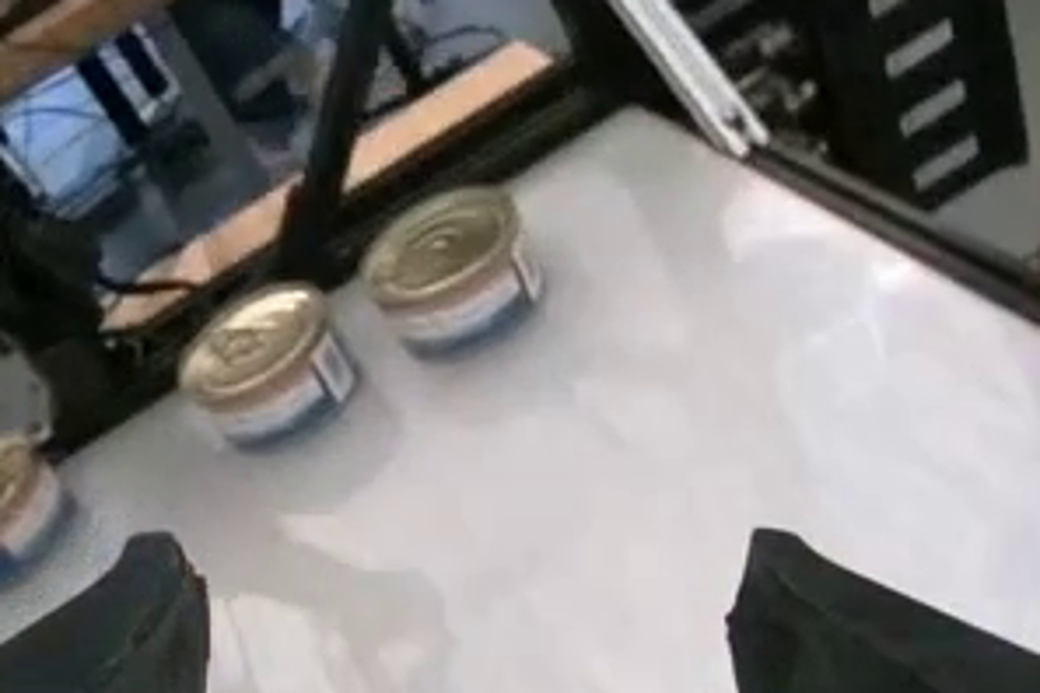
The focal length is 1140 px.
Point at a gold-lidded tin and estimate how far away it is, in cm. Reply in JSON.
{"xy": [267, 376], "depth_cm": 54.9}
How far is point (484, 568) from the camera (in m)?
0.442
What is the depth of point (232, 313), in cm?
61.0
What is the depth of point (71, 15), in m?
1.844
